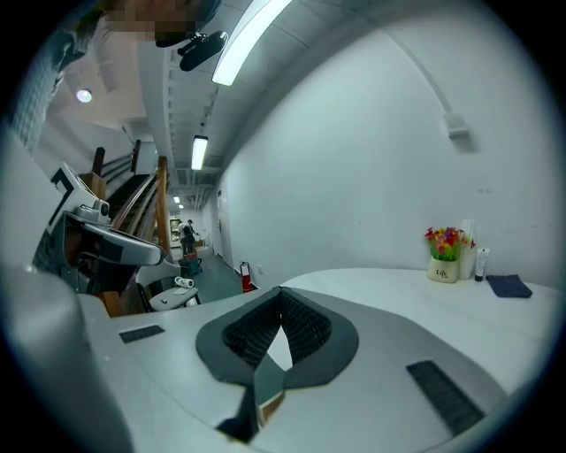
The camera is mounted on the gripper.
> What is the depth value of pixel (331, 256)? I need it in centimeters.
I'd say 77.1 cm.
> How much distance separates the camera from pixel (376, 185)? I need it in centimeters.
Depth: 53.3 cm.
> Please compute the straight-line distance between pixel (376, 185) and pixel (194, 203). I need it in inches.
They're about 189.5 in apart.
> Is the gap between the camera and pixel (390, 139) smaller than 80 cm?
yes
